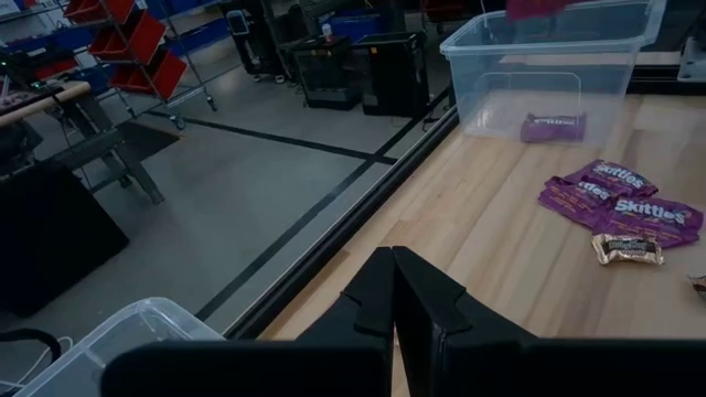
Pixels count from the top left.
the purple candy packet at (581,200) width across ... 2.8 inches
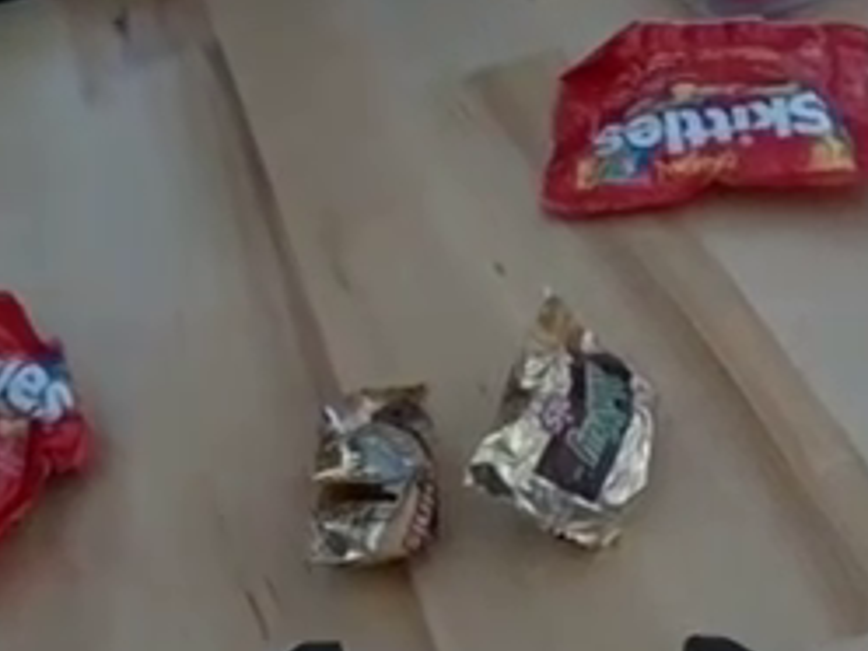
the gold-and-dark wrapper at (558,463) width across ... 1.2 inches
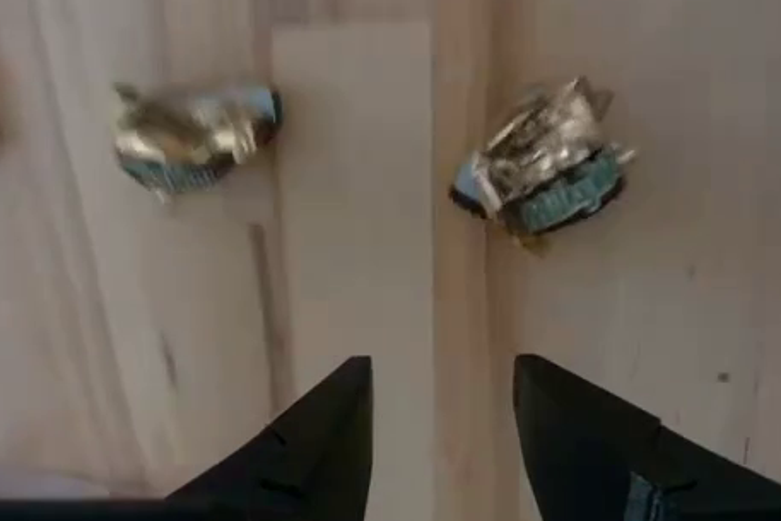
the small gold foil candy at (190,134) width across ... 1.5 inches
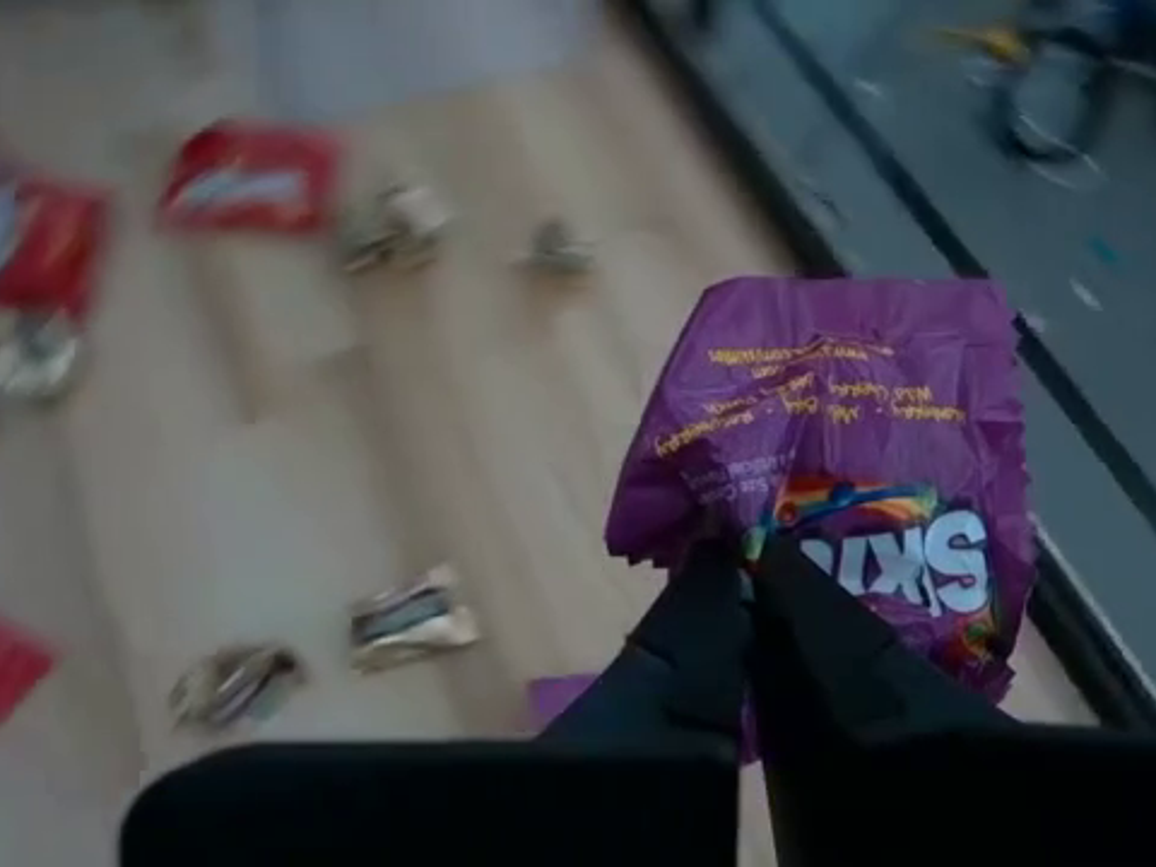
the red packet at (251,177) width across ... 3.3 inches
